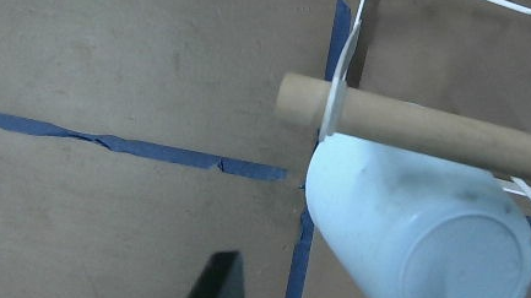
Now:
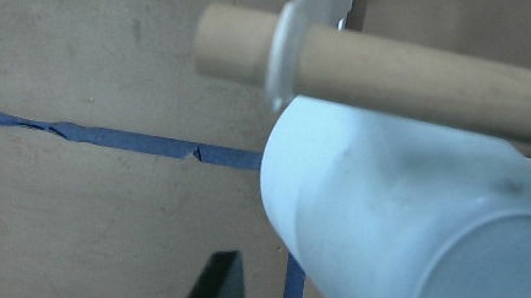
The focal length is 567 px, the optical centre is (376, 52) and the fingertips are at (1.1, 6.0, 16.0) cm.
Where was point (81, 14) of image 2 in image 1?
[130, 46]
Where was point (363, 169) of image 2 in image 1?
[374, 182]
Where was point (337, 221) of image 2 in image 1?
[356, 217]
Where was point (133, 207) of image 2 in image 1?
[162, 209]
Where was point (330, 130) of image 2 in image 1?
[353, 155]
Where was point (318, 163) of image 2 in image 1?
[344, 177]
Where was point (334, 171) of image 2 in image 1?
[354, 182]
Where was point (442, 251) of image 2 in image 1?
[421, 237]
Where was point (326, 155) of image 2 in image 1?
[350, 172]
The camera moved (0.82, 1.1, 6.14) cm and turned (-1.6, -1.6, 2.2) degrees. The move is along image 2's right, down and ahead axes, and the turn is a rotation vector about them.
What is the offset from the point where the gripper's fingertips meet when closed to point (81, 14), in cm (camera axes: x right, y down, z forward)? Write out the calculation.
In image 1: (130, 46)
Lens distortion: small
Corrected for the turn = (130, 46) rotated by (1.6, 1.6, -2.2) degrees = (148, 39)
Parallax in x = 148 - 81 = 67 px
Pixels from centre = 148 - 376 = -228 px
Depth = (focal length · move right - pixels from centre · move ahead) / parallax = (567 · 0.82 - (-228) · 6.14) / 67 = (464.94 - (-1399.92)) / 67 = 1864.86 / 67 = 27.8 cm
Right of the camera = (x - centre x) · depth / focal length = (81 - 376) · 27.8 / 567 = -14.5 cm
Down from the camera = (y - centre y) · depth / focal length = (14 - 52) · 27.8 / 567 = -1.9 cm
Offset = (right, down, depth) - fingertips = (-14.5, -1.9, 27.8) - (1.1, 6.0, 16.0) = (-15.6, -7.9, 11.8) cm
Is that point where the fingertips would close? no
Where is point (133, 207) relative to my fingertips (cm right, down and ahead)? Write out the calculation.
In image 1: (162, 209)
Lens distortion: small
Corrected for the turn = (162, 209) rotated by (1.6, 1.6, -2.2) degrees = (187, 198)
Parallax in x = 187 - 133 = 54 px
Pixels from centre = 187 - 376 = -189 px
Depth = (focal length · move right - pixels from centre · move ahead) / parallax = (567 · 0.82 - (-189) · 6.14) / 54 = (464.94 - (-1160.46)) / 54 = 1625.4 / 54 = 30.1 cm
Right of the camera = (x - centre x) · depth / focal length = (133 - 376) · 30.1 / 567 = -12.9 cm
Down from the camera = (y - centre y) · depth / focal length = (207 - 52) · 30.1 / 567 = 8.2 cm
Offset = (right, down, depth) - fingertips = (-12.9, 8.2, 30.1) - (1.1, 6.0, 16.0) = (-14.0, 2.2, 14.1) cm
Is that point where the fingertips would close? no
